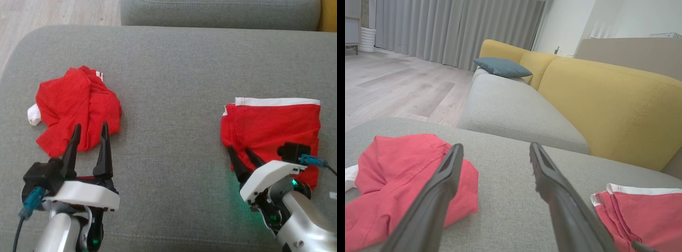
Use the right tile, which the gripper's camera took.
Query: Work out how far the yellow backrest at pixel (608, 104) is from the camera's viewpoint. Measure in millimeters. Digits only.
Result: 795
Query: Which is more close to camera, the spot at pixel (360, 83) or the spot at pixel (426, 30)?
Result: spot at pixel (360, 83)
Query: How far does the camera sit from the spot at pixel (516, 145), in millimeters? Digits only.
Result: 469
